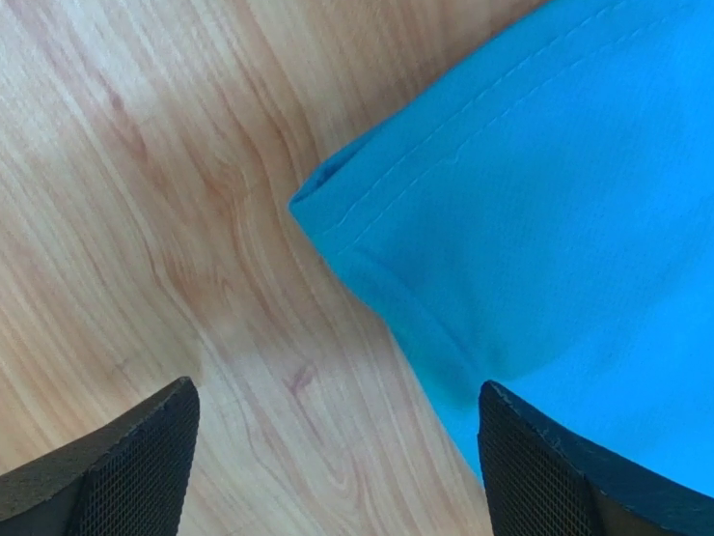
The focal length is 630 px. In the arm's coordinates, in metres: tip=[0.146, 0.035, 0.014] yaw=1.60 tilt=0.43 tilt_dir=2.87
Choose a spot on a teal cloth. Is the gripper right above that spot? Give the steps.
Teal cloth: pixel (633, 226)
Going straight down, the gripper lands at: (330, 371)
Gap right in the picture ≈ 0.072 m
Gap up in the picture ≈ 0.037 m
Picture right, in the arm's axes = (cos(yaw), sin(yaw)) = (cos(1.60), sin(1.60)) = (-0.029, 1.000)
Picture up, in the arm's axes = (-sin(yaw), cos(yaw)) = (-1.000, -0.029)
Move = gap right × picture right + gap up × picture up = 0.072 × (-0.029, 1.000) + 0.037 × (-1.000, -0.029) = (-0.039, 0.071) m
Target = tip + move = (0.146, 0.035) + (-0.039, 0.071) = (0.107, 0.106) m
Distance to move = √((-0.039)² + 0.071²) = 0.081 m
Lined up (within 0.02 m)? 0.081 ≥ 0.02, so no
